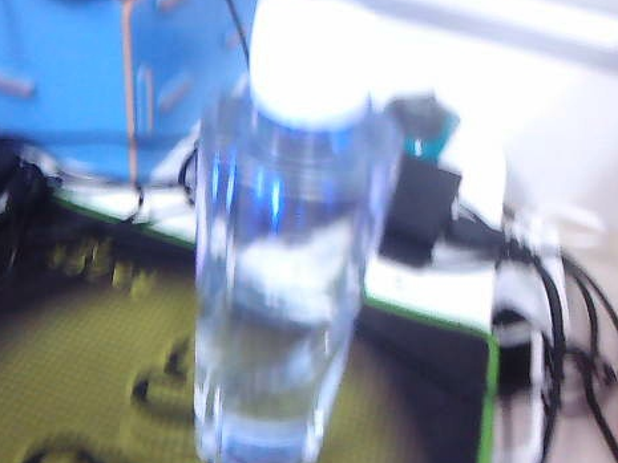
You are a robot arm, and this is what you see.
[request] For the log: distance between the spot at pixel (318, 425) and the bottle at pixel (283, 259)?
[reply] Roughly 10.0cm.
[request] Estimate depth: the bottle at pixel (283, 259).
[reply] 16.5cm or so.
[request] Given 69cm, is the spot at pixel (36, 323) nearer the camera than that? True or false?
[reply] True.
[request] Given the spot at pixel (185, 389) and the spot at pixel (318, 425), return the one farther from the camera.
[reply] The spot at pixel (185, 389) is the farther one.
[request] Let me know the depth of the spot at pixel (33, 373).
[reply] I'd say 27.0cm.
